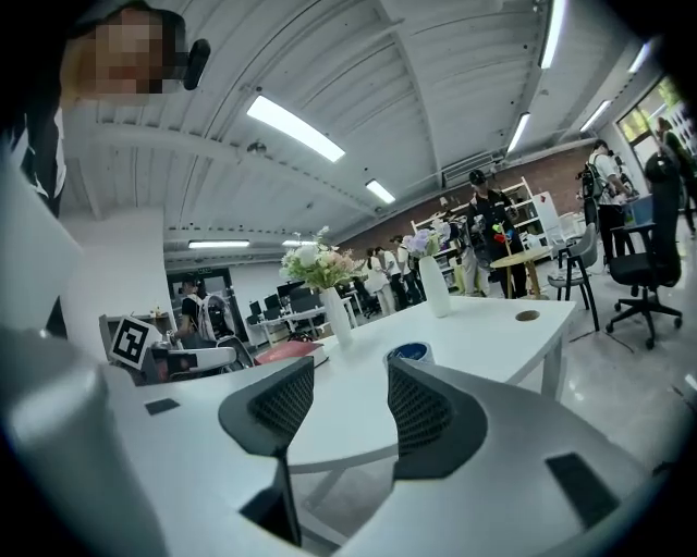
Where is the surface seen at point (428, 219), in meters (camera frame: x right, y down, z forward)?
(2.044, -1.500, 3.873)

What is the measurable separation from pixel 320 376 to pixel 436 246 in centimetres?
49.9

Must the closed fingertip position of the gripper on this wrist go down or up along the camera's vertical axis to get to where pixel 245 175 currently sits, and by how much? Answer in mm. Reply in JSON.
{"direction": "up", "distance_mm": 1501}

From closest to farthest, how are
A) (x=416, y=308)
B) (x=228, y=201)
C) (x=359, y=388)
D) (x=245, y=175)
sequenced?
(x=359, y=388) < (x=416, y=308) < (x=245, y=175) < (x=228, y=201)

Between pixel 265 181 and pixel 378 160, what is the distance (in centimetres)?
197.3

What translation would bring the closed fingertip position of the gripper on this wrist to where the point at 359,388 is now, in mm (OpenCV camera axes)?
(28, 164, 176)

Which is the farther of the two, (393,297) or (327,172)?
(393,297)

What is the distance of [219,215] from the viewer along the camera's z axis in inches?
97.18

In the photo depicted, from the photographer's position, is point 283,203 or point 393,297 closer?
point 283,203

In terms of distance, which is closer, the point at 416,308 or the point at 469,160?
the point at 416,308

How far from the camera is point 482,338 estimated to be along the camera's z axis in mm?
278

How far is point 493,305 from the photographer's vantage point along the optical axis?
1.307 ft

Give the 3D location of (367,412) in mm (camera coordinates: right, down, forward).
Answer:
(28, 210, 212)

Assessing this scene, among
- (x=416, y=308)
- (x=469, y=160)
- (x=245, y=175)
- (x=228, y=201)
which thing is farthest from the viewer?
(x=469, y=160)

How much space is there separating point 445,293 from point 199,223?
3779 mm

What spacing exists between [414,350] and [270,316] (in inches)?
148.86

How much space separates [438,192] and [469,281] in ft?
8.68

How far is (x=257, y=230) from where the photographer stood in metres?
3.56

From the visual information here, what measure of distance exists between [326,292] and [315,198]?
319.3cm

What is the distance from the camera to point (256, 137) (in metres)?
1.42

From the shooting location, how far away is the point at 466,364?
0.756 feet

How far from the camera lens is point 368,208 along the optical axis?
169.53 inches

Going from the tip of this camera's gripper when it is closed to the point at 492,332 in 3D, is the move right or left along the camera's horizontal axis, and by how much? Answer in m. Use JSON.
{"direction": "right", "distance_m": 0.318}

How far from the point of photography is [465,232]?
88.57 inches

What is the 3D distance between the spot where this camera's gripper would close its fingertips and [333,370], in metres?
0.35

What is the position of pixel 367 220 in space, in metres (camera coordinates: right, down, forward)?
(0.556, -1.730, 4.812)

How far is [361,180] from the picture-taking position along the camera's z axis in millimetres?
3057
